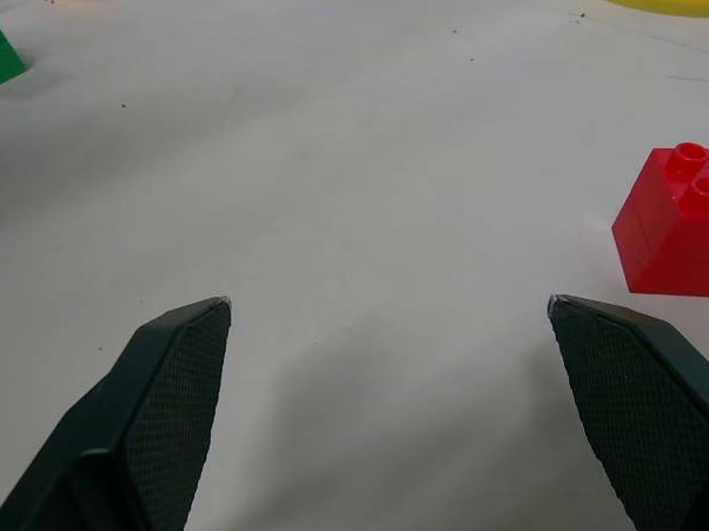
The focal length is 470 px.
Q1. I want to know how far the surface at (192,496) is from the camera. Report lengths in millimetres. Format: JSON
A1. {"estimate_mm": 75}

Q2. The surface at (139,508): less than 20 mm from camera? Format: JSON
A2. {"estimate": false}

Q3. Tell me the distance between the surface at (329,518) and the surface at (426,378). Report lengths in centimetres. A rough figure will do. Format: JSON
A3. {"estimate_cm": 4}

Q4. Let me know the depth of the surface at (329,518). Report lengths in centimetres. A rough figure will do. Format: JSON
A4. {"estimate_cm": 11}

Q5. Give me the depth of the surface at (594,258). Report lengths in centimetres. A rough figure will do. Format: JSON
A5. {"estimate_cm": 16}

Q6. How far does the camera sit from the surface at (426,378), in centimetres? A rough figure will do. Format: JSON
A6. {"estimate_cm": 13}

